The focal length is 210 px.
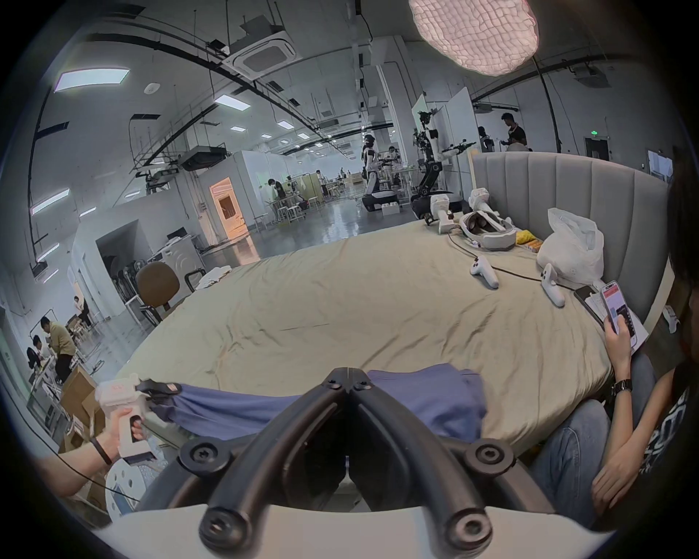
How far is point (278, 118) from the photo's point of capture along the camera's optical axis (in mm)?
5534

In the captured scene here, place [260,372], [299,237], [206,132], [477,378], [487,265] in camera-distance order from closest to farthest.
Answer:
[477,378], [260,372], [487,265], [299,237], [206,132]

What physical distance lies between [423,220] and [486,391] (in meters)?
1.069

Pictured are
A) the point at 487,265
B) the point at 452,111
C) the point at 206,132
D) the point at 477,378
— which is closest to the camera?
the point at 477,378

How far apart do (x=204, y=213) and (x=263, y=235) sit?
10.766ft

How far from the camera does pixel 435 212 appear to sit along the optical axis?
0.961 metres

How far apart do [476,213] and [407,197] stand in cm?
373.5

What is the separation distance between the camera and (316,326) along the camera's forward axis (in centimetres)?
55.3

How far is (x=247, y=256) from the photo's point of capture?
4023 mm

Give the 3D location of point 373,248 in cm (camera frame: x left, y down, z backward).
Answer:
(-11.3, -15.0, -96.1)

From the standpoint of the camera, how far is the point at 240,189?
6.169 m

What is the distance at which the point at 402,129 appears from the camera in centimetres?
458.6

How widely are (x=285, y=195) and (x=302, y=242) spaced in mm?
3864

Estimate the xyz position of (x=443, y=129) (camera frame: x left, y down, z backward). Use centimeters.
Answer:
(-167.4, -267.9, -278.1)

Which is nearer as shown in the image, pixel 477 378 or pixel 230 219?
pixel 477 378

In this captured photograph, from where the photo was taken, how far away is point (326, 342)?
0.490 metres

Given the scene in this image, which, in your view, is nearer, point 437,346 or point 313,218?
point 437,346

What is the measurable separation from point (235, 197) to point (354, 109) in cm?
534.9

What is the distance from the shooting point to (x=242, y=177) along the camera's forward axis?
19.560ft

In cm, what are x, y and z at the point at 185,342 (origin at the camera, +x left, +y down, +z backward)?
(65.5, 25.0, -63.3)

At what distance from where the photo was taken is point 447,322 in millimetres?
439

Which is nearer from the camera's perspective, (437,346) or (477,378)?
(477,378)

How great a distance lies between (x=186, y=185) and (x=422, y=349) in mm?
8543
